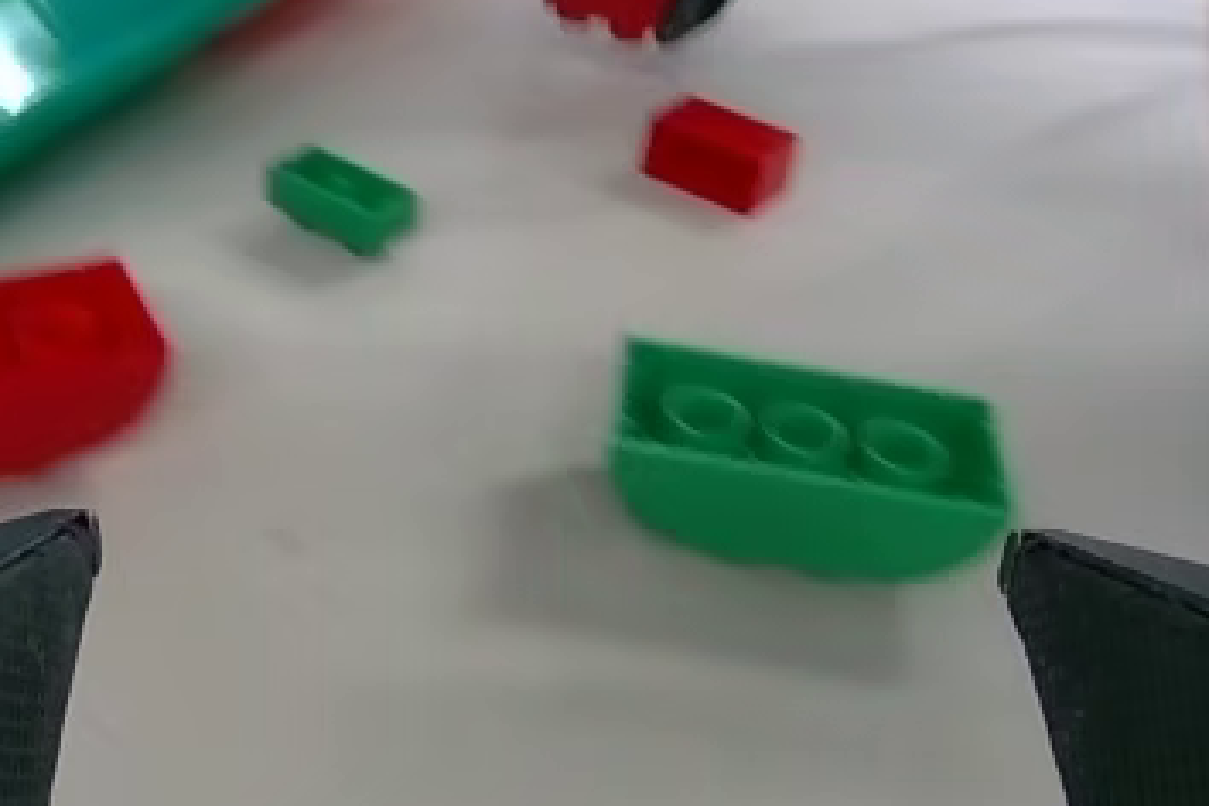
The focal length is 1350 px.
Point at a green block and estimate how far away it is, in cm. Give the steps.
Pixel: (811, 473)
Opposite edges: (614, 437), (1008, 505)
Span in the image = √((1008 - 614)² + (505 - 437)²) = 400 px
True span ≈ 6.1 cm
Depth = focal length · true span / span in the image = 1350 · 6.1 / 400 = 20.6 cm
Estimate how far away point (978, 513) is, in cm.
19.7
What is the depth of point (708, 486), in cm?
20.7
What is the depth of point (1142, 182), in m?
0.342
